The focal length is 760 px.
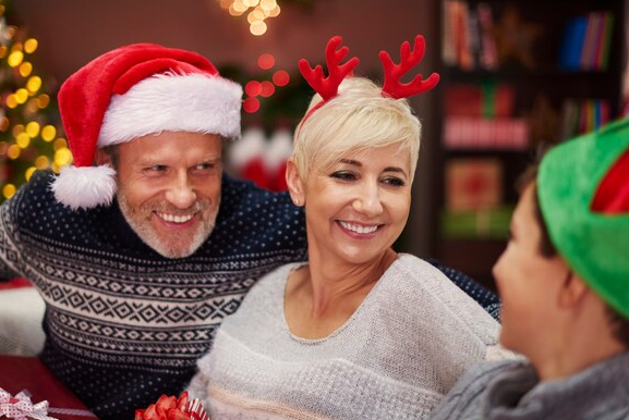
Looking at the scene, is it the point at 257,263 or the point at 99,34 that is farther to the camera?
the point at 99,34

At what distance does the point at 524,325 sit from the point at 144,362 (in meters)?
1.27

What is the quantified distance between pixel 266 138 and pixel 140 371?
3363 mm

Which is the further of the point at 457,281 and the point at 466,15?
the point at 466,15

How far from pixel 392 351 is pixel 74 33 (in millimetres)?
4569

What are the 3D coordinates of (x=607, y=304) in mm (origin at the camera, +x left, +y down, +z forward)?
(-396, 127, 1031)

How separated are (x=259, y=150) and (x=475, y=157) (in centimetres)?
162

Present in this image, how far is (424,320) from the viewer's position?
159cm

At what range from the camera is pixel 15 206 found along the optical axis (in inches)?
85.8

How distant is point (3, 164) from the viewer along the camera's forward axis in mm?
3886

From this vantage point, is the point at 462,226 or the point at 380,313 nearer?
the point at 380,313

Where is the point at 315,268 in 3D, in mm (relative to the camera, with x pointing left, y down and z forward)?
(-3, 139, 1821)

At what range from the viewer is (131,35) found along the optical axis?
5565mm

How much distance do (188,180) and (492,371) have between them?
1043mm

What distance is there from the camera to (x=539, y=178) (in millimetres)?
1094

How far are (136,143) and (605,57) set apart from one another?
4.40 meters

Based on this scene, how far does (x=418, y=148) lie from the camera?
5.61ft

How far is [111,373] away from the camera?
7.02ft

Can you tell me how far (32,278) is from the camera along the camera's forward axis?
87.2 inches

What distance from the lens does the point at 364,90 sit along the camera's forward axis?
172 centimetres

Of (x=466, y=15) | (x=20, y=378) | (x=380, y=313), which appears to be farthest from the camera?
(x=466, y=15)

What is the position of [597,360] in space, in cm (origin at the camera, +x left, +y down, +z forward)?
(-40, 21, 107)

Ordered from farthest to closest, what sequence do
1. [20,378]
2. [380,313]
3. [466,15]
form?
[466,15] → [20,378] → [380,313]
